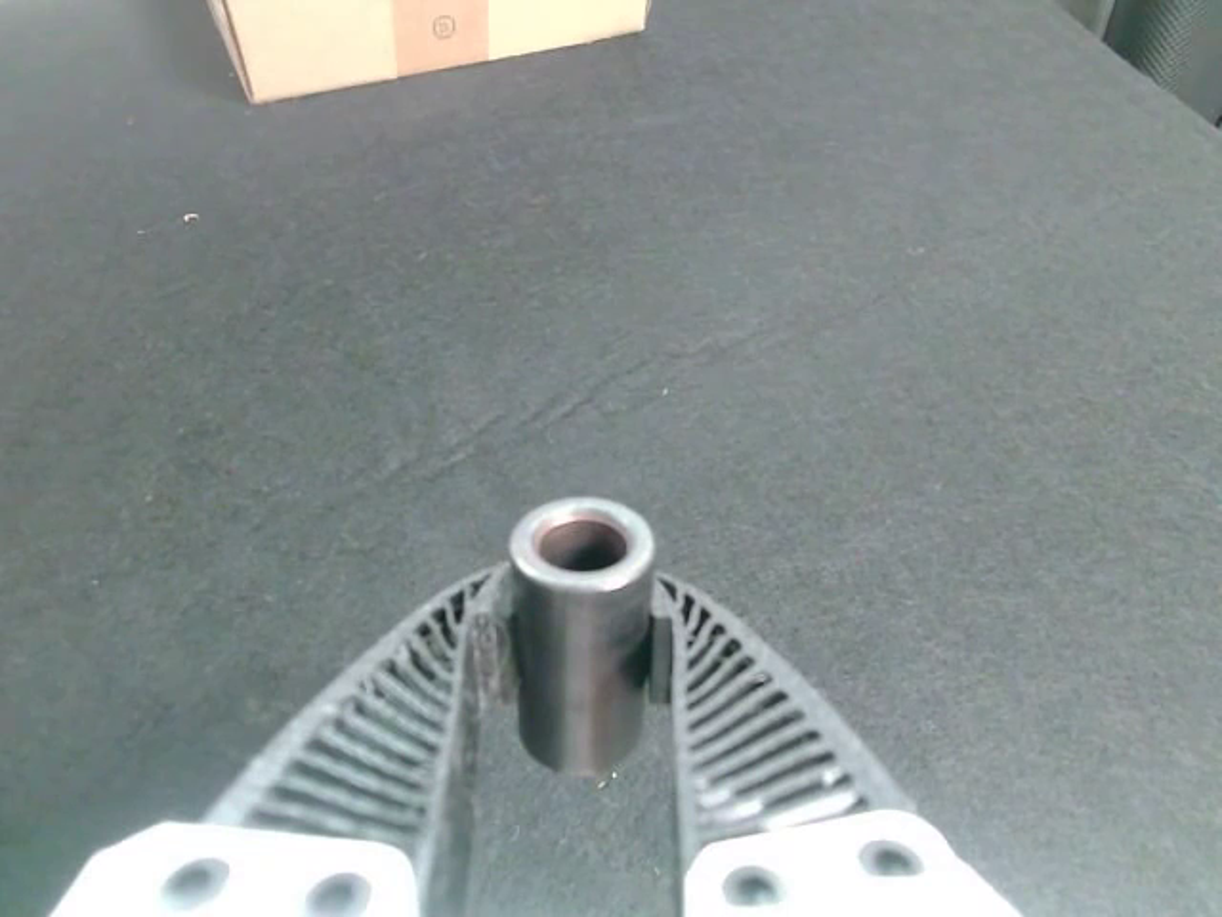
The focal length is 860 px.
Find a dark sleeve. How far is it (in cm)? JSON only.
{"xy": [577, 671], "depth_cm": 11.6}
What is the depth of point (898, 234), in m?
0.362
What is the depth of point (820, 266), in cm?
34.6
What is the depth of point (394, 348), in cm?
30.1
